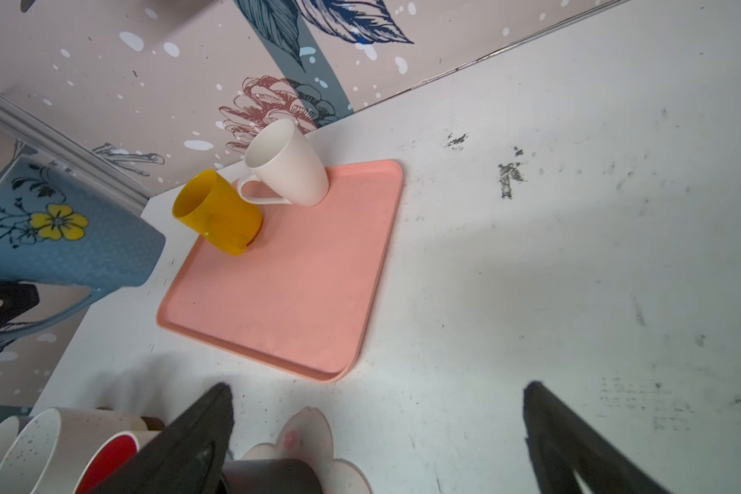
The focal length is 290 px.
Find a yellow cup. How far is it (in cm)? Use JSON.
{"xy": [210, 207], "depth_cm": 39.5}
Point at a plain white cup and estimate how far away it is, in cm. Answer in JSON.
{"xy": [282, 160], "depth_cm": 36.0}
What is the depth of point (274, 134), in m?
0.406
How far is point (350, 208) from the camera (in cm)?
40.3
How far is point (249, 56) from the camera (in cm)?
50.2
